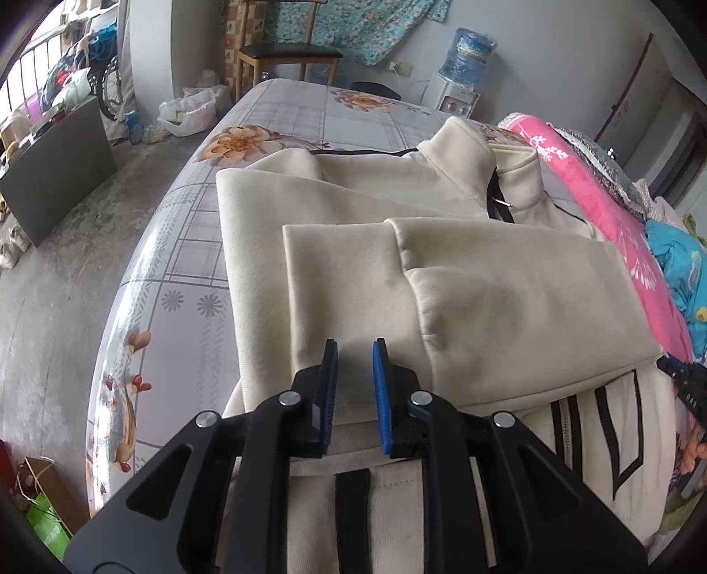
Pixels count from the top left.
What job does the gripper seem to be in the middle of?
Folding clothes

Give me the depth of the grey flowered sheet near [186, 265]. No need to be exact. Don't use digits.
fifteen centimetres

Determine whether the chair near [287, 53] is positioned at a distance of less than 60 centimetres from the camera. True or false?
false

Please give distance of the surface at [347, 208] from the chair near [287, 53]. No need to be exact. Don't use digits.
one hundred ten centimetres

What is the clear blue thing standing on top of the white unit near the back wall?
A water cooler bottle

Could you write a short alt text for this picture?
A two-fingered gripper reaches toward a partly folded cream garment with black trim in a cluttered room.

